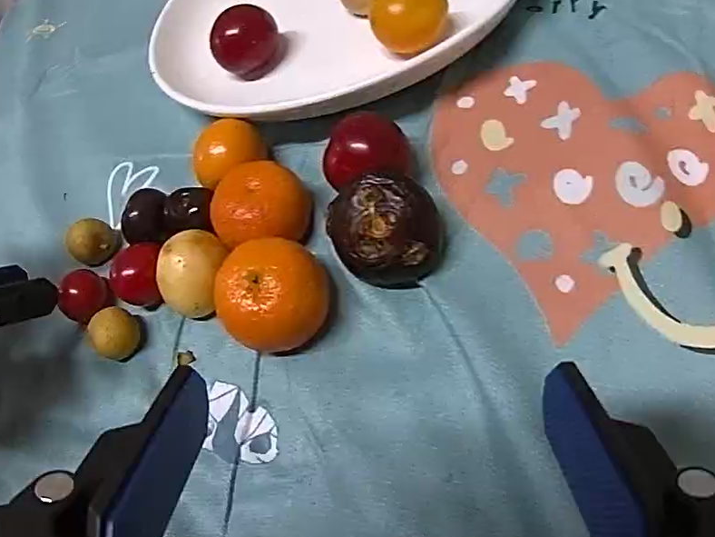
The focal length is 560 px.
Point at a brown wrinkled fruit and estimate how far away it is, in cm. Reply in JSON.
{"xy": [384, 223], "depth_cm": 21.1}
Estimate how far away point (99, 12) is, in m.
0.468
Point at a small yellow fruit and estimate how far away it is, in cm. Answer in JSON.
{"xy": [116, 333], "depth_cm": 23.7}
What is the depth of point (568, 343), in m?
0.191
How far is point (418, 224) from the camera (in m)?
0.211
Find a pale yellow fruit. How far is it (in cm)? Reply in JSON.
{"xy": [187, 263], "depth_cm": 22.7}
